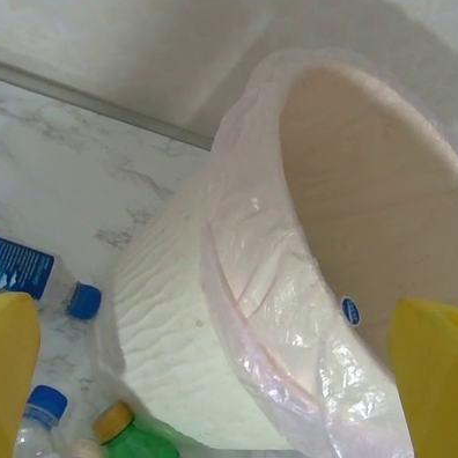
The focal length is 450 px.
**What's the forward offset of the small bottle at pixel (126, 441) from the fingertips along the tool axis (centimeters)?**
14.4 cm

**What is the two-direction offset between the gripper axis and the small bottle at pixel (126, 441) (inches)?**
2.8 in to the left, 11.6 in down

